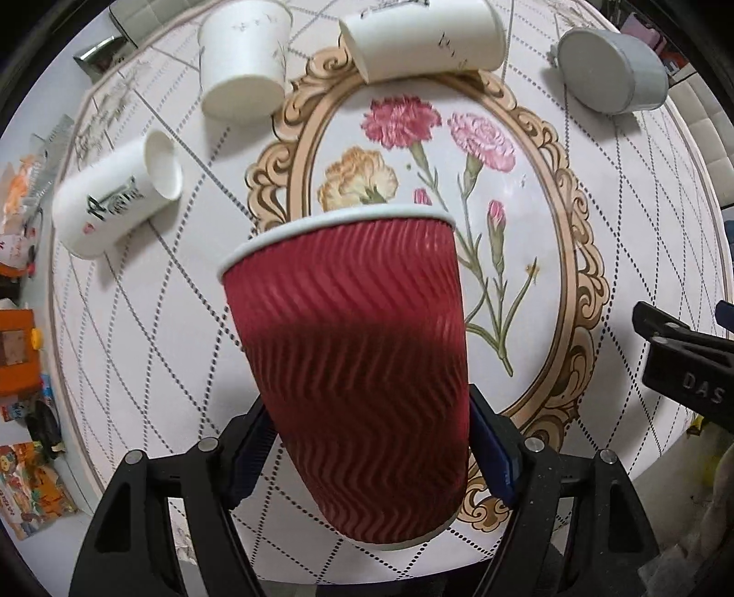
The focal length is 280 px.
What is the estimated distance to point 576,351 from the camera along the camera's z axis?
143mm

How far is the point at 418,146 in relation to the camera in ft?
0.481

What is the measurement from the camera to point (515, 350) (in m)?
0.145

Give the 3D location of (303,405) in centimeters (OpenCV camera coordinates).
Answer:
(-1.7, 2.4, 6.8)

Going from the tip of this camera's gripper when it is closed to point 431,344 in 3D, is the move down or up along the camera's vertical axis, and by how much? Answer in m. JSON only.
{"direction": "up", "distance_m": 0.027}

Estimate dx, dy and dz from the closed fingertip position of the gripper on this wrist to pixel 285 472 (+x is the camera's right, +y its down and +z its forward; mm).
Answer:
(-53, 68, 23)

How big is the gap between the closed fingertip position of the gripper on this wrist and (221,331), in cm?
9.5

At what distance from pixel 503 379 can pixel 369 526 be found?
0.110 meters

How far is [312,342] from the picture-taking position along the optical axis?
0.063 metres

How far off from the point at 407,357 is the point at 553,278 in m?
0.132

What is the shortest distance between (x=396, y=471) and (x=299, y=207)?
0.141 meters

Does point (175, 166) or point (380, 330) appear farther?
point (175, 166)

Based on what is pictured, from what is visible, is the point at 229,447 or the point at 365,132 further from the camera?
the point at 365,132

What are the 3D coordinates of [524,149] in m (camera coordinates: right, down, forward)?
(0.102, -0.107, 0.142)

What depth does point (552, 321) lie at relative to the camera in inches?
5.66

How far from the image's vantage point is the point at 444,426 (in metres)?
0.074

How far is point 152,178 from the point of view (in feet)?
0.383

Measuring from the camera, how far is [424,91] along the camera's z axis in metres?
0.145

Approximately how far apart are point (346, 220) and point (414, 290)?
23mm

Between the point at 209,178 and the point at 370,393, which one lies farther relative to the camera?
the point at 209,178

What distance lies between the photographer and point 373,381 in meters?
0.065

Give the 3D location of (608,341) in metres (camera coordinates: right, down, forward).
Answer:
(0.165, 0.021, 0.141)

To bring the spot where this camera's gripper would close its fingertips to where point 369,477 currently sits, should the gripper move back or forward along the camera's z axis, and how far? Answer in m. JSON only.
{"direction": "back", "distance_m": 0.061}

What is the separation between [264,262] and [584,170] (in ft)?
0.711

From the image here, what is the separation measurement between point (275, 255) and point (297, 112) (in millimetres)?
151
